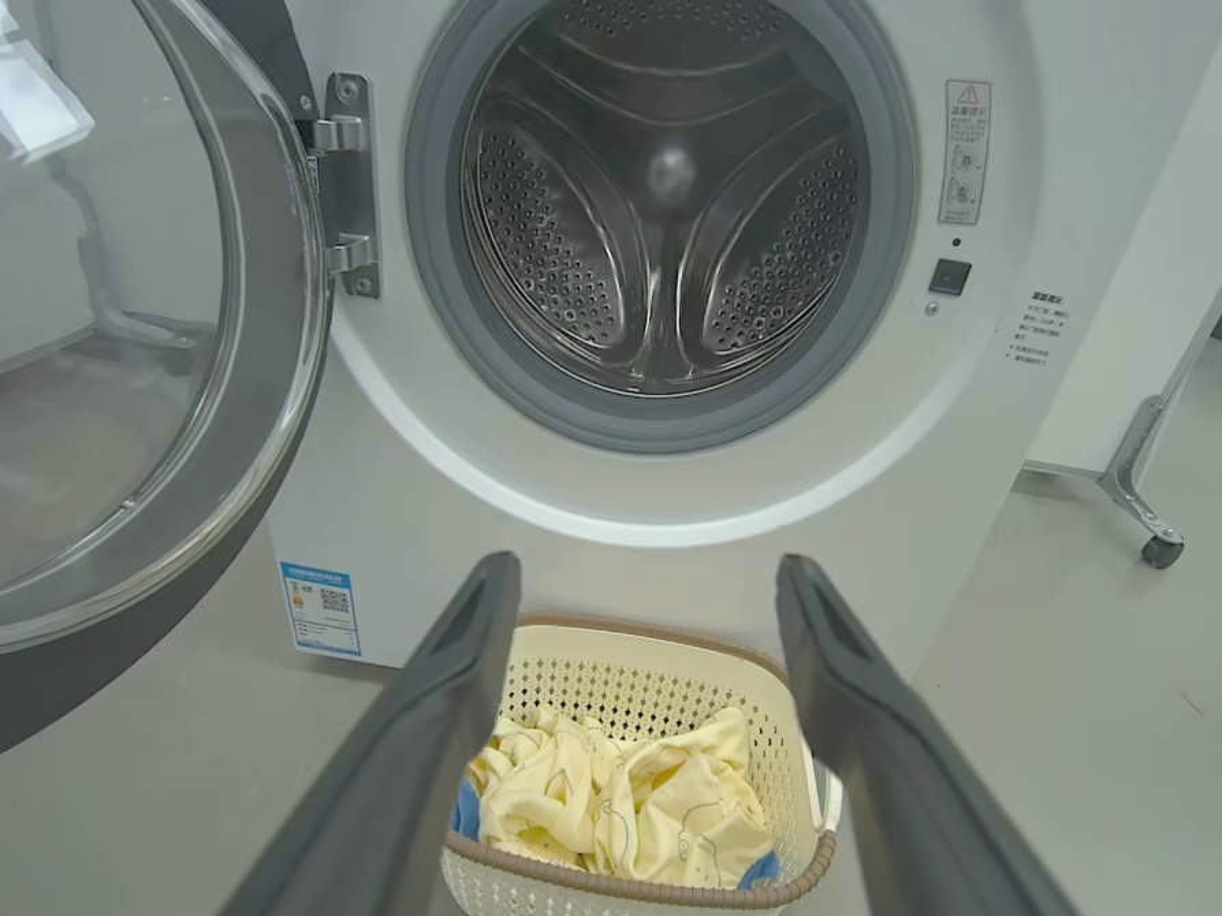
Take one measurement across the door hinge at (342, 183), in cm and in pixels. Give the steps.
Real size: about 13.9 cm
Endpoints: (337, 73), (348, 291)
Size in pixels = sqrt((348 - 337)^2 + (291 - 73)^2) = 218 px
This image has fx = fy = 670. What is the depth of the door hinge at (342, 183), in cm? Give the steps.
Depth = focal length * real size / size in pixels = 670 * 13.9 / 218 = 42.7 cm
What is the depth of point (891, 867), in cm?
6.7
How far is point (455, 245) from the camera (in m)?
0.47
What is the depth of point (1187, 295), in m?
1.06
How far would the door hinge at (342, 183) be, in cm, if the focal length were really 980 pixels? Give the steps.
Depth = focal length * real size / size in pixels = 980 * 13.9 / 218 = 62.5 cm
